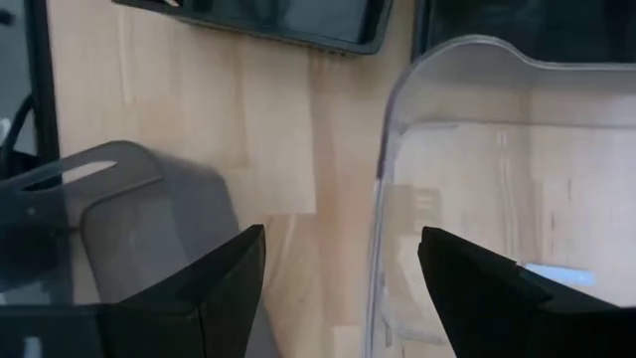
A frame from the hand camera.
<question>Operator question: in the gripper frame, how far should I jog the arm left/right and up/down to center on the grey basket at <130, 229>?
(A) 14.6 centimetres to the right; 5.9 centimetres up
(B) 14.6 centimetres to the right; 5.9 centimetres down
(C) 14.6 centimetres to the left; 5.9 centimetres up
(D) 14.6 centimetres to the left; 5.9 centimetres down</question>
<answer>(D)</answer>
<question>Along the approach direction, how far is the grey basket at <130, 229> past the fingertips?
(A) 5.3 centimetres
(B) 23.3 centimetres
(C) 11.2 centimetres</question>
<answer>(C)</answer>
